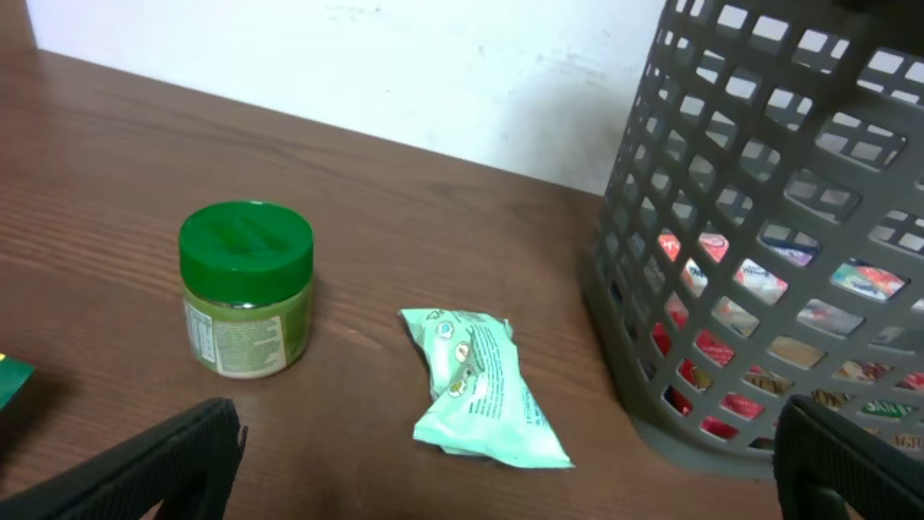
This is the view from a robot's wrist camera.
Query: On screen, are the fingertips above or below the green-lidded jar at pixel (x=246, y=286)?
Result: below
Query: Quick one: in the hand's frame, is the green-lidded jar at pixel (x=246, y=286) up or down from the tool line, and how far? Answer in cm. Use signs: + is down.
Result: 4.0
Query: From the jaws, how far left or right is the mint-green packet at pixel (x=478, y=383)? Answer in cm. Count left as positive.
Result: -0.7
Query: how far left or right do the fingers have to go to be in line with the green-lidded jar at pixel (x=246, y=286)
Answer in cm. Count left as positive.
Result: 10.7
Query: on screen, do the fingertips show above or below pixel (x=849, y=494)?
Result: above
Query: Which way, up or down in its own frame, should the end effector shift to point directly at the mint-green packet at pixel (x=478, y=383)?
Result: down
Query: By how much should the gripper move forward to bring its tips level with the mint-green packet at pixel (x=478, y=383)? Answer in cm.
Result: 12.2
